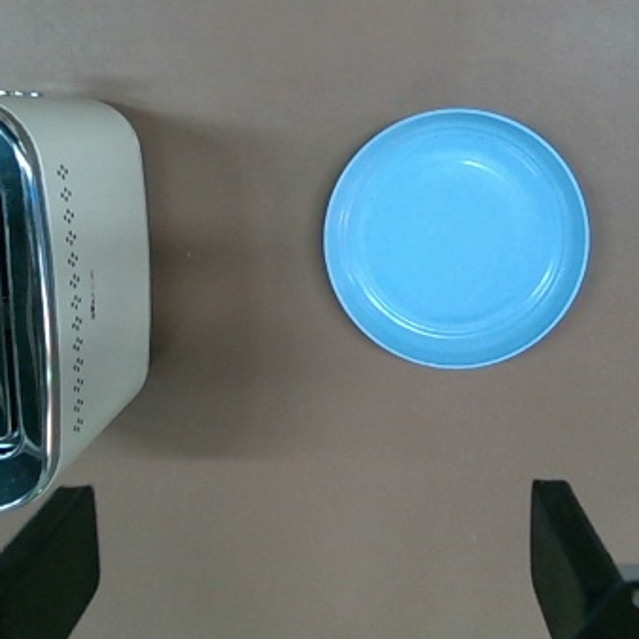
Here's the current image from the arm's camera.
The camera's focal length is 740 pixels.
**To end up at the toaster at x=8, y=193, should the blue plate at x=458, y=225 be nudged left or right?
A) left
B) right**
A

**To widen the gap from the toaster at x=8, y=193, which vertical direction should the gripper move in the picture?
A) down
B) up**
A

